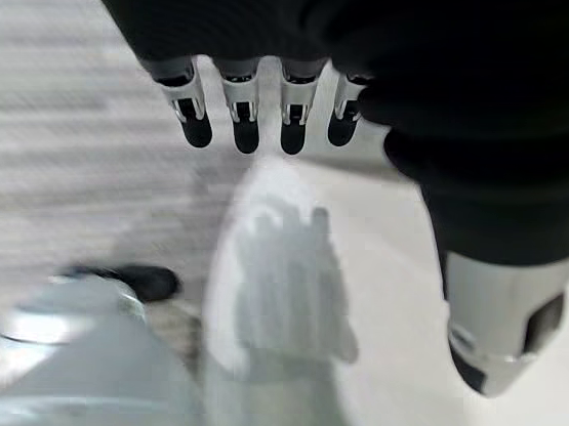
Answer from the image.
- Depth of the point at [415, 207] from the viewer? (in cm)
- 26.7 cm.
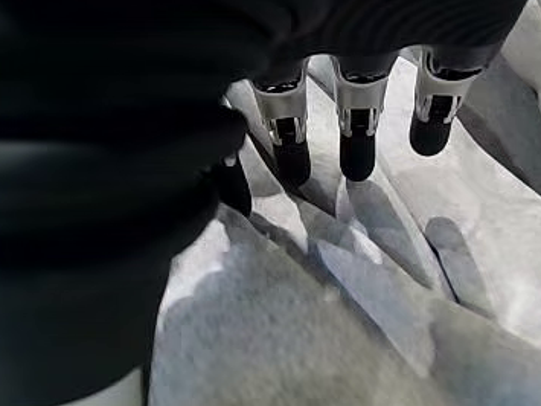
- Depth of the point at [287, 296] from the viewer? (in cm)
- 15.1 cm.
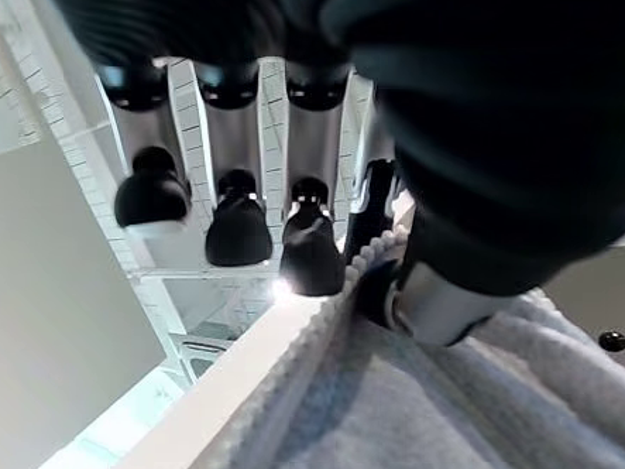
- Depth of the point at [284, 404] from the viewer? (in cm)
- 9.4 cm.
